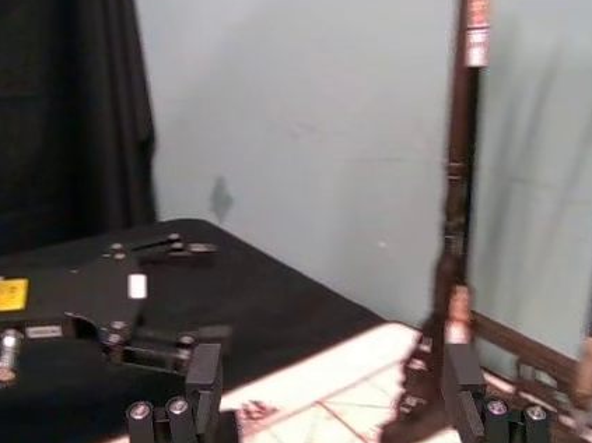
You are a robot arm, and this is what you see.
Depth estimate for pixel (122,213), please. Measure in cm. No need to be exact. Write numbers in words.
ninety-six centimetres
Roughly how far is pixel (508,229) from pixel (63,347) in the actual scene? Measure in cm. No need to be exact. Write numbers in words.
forty-two centimetres
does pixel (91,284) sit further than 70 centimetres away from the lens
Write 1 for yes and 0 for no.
0
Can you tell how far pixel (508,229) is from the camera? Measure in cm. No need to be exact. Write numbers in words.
forty-four centimetres
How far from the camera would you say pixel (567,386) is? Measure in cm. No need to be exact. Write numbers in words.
thirty-one centimetres
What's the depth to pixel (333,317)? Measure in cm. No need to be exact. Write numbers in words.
fifty-eight centimetres
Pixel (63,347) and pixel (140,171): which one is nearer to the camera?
pixel (63,347)
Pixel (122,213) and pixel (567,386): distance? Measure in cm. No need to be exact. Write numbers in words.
eighty centimetres
